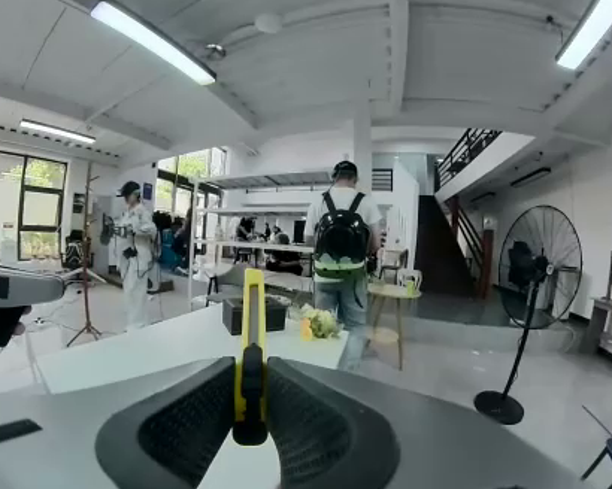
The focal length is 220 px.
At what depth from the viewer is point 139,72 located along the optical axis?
1707 millimetres

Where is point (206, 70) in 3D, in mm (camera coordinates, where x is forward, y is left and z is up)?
(1585, 789, 1547)

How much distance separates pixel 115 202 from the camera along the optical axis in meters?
3.771

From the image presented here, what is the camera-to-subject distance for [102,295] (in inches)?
103.62

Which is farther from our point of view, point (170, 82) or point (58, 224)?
point (58, 224)

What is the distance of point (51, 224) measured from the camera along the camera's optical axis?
289.9 centimetres

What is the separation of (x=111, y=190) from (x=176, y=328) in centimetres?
531.4

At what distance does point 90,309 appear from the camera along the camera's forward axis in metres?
2.063

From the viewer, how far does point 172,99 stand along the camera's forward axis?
2.363 m

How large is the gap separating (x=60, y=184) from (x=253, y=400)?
604.6 cm

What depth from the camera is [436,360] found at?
2.173 metres

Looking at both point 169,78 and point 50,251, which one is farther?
point 50,251

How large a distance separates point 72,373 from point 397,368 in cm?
236.8

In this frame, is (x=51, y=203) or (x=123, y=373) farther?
(x=51, y=203)

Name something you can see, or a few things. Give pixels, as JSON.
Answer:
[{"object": "yellow utility knife", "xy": [248, 360]}]

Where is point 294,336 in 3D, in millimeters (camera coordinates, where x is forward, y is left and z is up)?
(744, 31, -314)

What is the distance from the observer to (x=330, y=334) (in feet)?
2.473

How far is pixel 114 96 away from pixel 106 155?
269.5 centimetres
